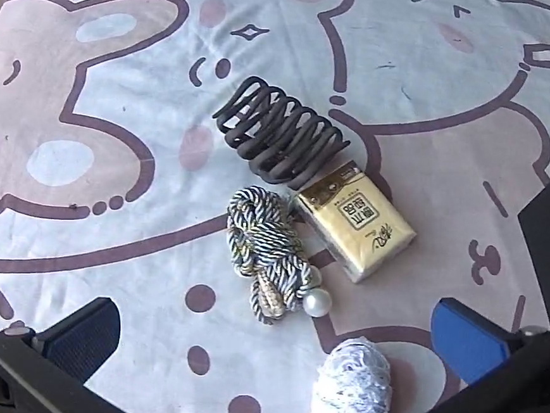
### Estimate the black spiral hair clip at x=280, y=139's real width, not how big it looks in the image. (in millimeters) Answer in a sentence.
The breadth of the black spiral hair clip at x=280, y=139 is about 62 mm.

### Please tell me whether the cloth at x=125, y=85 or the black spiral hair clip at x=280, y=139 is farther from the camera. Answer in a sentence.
For the cloth at x=125, y=85 versus the black spiral hair clip at x=280, y=139, the deeper object is the cloth.

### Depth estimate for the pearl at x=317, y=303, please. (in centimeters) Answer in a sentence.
The pearl at x=317, y=303 lies at roughly 29.7 cm from the camera.

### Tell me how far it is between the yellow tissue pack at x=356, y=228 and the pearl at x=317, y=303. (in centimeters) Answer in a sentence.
distance from the yellow tissue pack at x=356, y=228 to the pearl at x=317, y=303 is roughly 6.2 cm

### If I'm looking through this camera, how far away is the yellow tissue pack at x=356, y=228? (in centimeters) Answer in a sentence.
The depth of the yellow tissue pack at x=356, y=228 is 32.5 cm.

